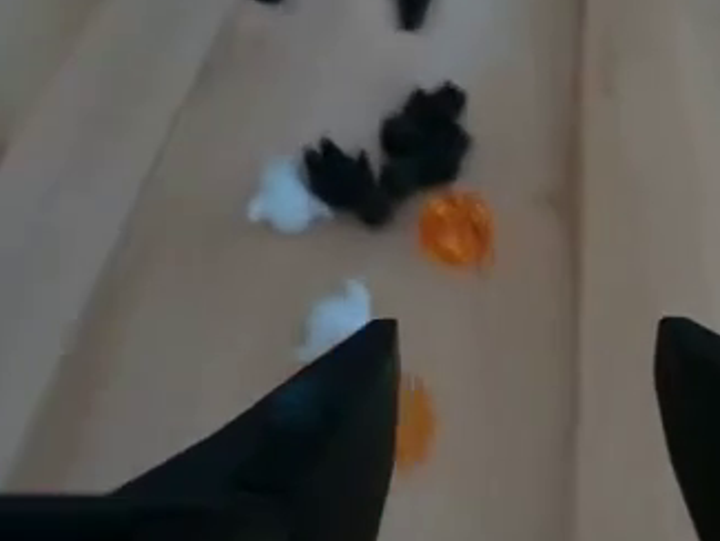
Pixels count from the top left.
[request] is pixel (216, 242) nearer to camera compared to pixel (641, 537)
[reply] No
[request] How far away from the viewer does pixel (184, 464) sit (centimetres)? Number only.
[reply] 6.7
[request] i need the depth for pixel (453, 528)
Measure in centimetres. Number only.
[reply] 17.7
[request] In this photo, does pixel (125, 424) lie less than 30cm from the point the shot was taken from?
[reply] Yes
[request] how far away is pixel (672, 247) from the camera in this shot
Measure in centimetres. Number only.
[reply] 21.9
[request] Quick sanity check: pixel (585, 78) more than 30cm out from the camera?
[reply] No
[request] how far pixel (641, 537) from pixel (585, 78)
Measure in centimetres. Number only.
[reply] 16.2
